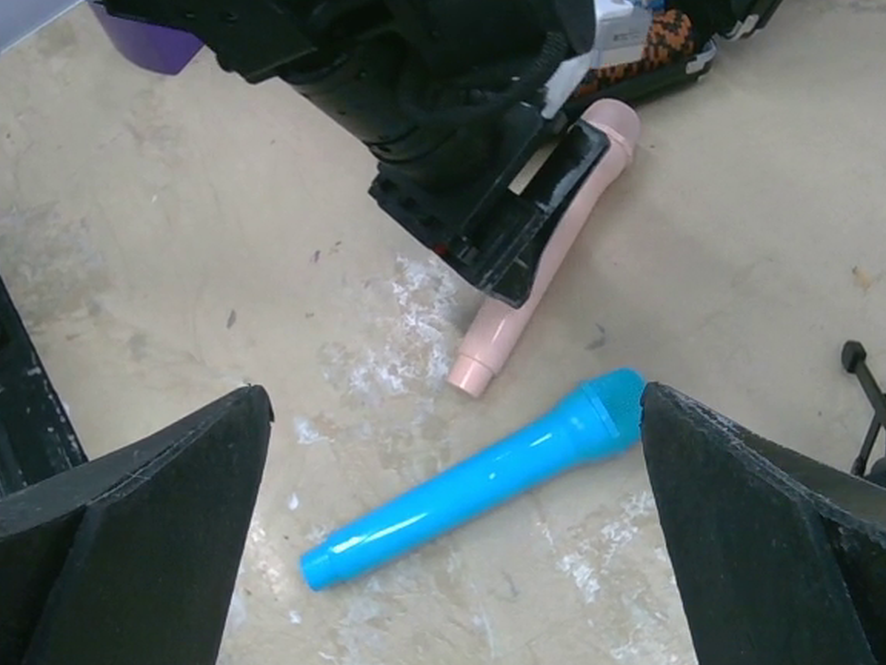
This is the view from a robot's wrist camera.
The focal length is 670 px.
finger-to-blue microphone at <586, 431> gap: 9.9 in
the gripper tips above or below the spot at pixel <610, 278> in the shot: Below
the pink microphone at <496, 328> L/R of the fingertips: Right
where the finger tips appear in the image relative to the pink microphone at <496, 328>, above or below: Below
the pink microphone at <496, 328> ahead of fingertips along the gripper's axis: 8.3 in
